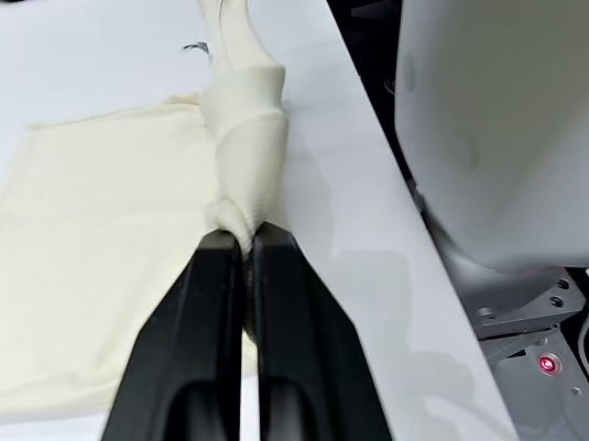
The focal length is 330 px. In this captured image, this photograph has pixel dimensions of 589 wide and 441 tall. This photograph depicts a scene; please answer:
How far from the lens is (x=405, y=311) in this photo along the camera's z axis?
8.89 inches

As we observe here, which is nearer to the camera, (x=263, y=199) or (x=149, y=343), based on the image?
(x=149, y=343)

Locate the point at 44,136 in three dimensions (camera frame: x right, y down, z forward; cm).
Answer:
(-29.3, -9.8, 37.3)

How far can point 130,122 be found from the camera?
0.37 m

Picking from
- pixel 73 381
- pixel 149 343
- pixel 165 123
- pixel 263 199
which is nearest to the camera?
pixel 149 343

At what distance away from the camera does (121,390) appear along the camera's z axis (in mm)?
56

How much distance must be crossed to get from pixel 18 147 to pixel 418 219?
0.43 meters

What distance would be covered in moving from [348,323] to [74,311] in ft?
0.86

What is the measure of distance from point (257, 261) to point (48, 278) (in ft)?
0.92

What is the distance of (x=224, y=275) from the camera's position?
67 millimetres

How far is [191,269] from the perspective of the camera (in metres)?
0.07

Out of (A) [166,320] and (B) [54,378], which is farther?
(B) [54,378]

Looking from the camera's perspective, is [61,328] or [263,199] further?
[61,328]

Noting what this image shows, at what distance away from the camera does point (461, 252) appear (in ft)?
0.80

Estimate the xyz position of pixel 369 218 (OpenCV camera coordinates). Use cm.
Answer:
(5.9, -0.2, 26.9)

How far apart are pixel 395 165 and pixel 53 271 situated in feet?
1.01

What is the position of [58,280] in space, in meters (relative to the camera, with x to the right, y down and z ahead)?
(-0.196, 0.050, 0.264)

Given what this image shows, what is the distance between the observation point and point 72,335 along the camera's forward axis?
0.769 feet

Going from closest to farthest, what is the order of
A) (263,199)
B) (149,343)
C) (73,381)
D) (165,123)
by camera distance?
(149,343) → (263,199) → (73,381) → (165,123)

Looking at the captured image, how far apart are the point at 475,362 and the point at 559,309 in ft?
0.89

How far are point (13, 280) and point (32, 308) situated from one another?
0.126ft

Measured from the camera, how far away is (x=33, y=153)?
1.174 feet

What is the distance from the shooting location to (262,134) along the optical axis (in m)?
0.10
